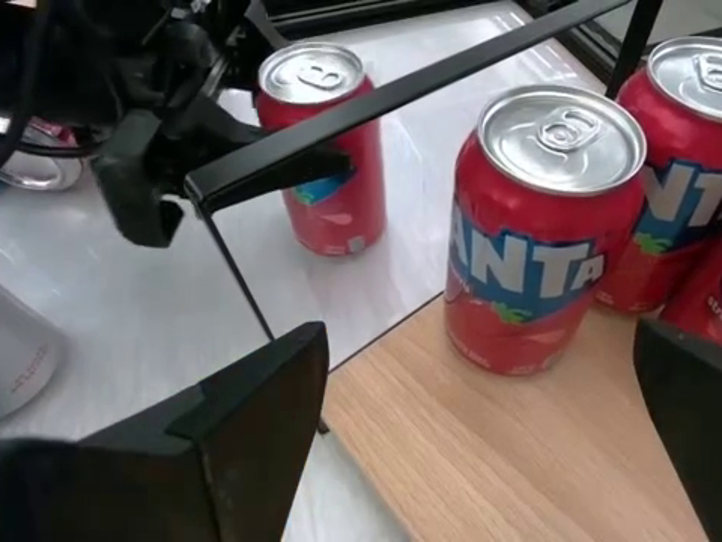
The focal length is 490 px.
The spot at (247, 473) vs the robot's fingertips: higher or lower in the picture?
lower
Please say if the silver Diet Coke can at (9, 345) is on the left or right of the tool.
left
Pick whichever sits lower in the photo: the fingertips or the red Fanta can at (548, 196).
the fingertips
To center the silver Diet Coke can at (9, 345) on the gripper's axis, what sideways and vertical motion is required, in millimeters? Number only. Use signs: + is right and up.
[-218, -62]
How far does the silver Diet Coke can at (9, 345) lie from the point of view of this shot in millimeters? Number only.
238
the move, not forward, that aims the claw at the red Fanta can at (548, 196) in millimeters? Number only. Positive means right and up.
[24, 25]
